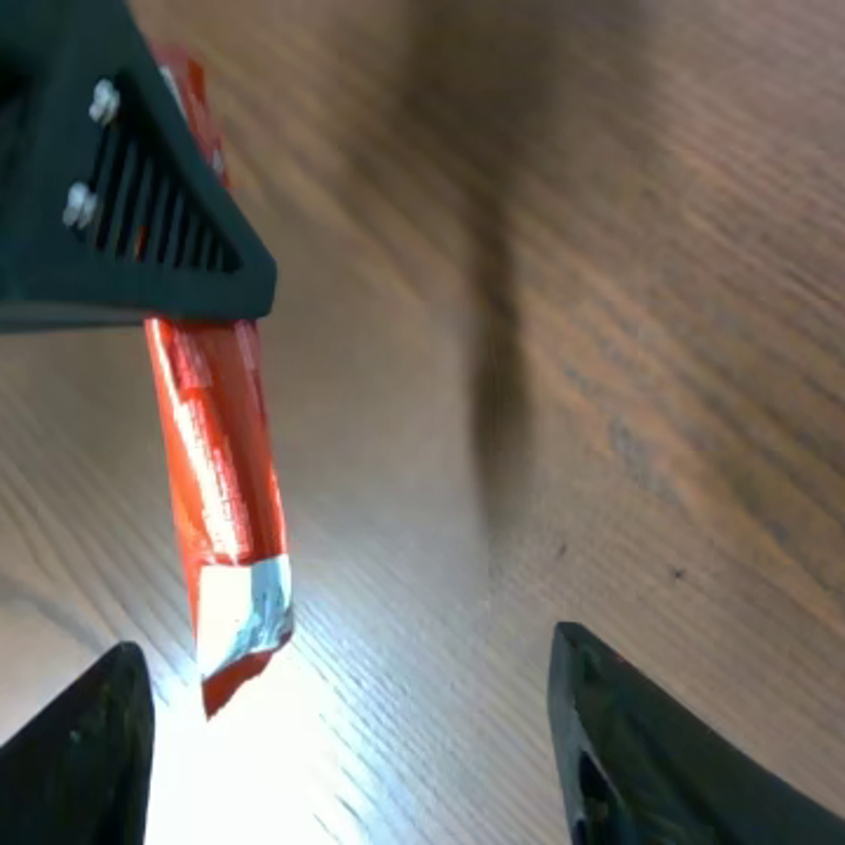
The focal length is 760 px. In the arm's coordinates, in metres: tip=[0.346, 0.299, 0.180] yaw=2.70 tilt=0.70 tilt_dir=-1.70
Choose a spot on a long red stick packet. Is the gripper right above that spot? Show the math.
Long red stick packet: at (205, 353)
Where the gripper would land: (466, 634)
Error right in the image: about -0.041 m
Error up in the image: about 0.064 m
Image right, in the arm's axes = (cos(yaw), sin(yaw)) = (cos(2.70), sin(2.70)) = (-0.904, 0.427)
Image up, in the arm's axes = (-sin(yaw), cos(yaw)) = (-0.427, -0.904)
Move = error right * image right + error up * image up = -0.041 * (-0.904, 0.427) + 0.064 * (-0.427, -0.904) = (0.010, -0.075) m
New position = tip + move = (0.346, 0.299) + (0.010, -0.075) = (0.356, 0.224) m
Distance to move = sqrt(0.010^2 + (-0.075)^2) = 0.076 m
Lined up (within 0.02 m)? 0.076 >= 0.02, so no
